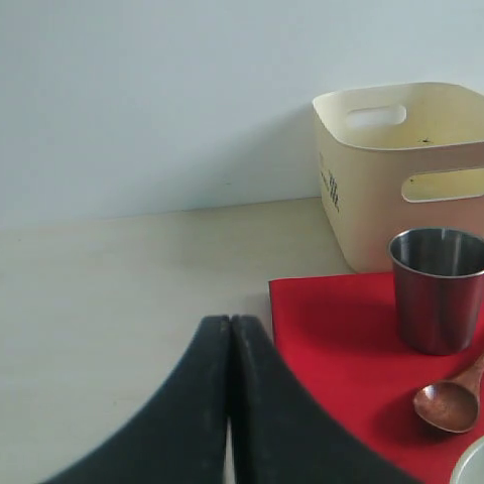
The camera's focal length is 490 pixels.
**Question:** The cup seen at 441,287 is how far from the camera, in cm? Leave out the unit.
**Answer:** 34.5

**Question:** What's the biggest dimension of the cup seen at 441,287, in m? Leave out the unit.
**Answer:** 0.096

